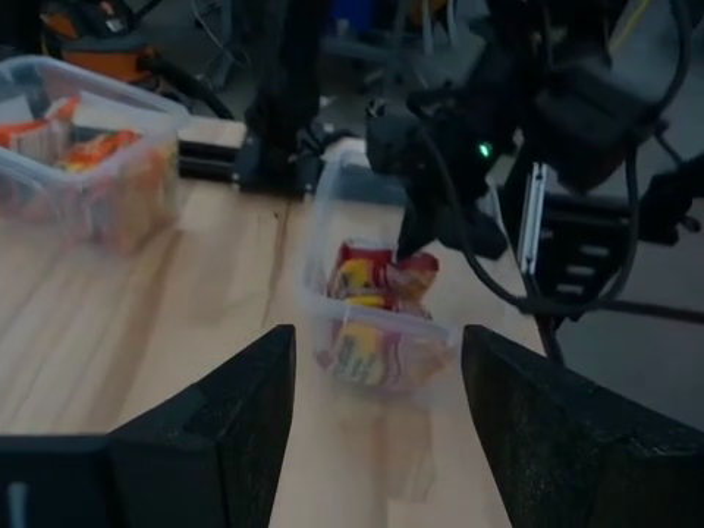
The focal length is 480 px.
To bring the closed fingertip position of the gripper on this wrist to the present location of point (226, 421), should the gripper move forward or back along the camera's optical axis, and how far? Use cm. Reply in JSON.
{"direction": "back", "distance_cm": 4.7}

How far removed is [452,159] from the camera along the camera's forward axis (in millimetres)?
383

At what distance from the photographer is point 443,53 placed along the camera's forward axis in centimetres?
317.3

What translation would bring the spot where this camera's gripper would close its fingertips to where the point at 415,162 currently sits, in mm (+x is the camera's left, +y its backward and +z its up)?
(-42, -265, 100)

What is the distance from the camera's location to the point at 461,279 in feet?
2.093

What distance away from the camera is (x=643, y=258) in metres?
2.169

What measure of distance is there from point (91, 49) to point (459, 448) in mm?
2171

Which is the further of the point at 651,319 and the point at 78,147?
the point at 651,319

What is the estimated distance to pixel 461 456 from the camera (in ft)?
1.499

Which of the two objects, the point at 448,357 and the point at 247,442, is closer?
the point at 247,442

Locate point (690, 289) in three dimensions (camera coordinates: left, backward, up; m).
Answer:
(-1.461, -2.058, -0.111)

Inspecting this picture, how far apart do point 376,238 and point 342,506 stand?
14.37 inches

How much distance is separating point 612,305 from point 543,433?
6.883 feet

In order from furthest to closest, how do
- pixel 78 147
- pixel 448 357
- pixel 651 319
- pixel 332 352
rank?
pixel 651 319, pixel 78 147, pixel 332 352, pixel 448 357

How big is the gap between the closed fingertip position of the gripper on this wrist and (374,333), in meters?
0.280

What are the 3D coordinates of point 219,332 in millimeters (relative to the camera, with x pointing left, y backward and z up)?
(146, -517, -75)

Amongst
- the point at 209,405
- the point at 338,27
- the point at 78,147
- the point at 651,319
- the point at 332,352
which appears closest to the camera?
the point at 209,405

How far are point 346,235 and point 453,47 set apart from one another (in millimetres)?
3131

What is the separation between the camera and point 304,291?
0.378 m

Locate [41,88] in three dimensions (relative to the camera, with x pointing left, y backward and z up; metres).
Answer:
(0.409, -0.615, 0.231)

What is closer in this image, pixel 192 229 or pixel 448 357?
pixel 448 357

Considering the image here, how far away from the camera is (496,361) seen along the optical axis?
0.087 m

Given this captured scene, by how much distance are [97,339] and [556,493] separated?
0.514m

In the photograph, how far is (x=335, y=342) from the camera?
41.5cm

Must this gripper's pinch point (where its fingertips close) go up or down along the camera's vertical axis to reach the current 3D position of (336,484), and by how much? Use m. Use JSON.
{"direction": "down", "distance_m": 0.176}

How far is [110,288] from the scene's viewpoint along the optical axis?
53.8 centimetres

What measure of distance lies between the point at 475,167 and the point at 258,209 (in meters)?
0.375
